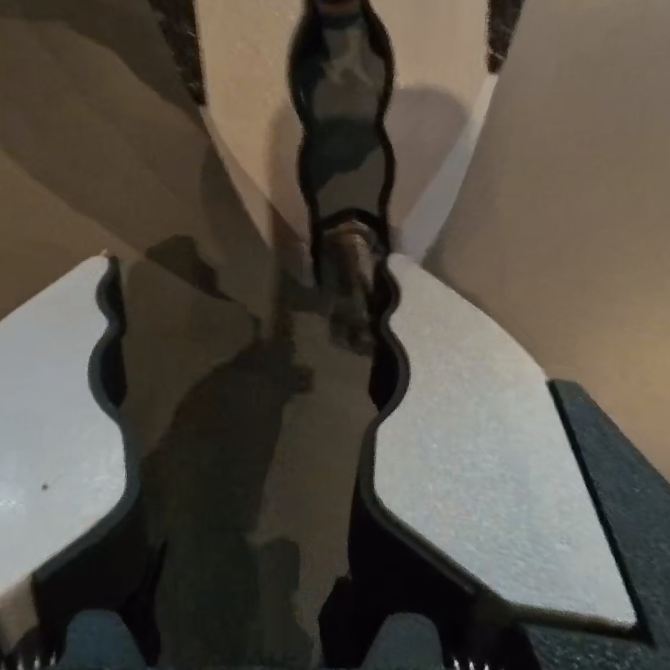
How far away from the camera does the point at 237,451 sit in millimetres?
159

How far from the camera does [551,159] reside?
0.208 m

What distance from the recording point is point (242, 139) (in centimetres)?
14.5

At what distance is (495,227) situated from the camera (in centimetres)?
19.6

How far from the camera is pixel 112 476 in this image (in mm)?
72

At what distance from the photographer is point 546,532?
0.238ft

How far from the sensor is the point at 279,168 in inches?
5.78

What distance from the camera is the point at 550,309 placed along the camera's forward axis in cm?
18.9
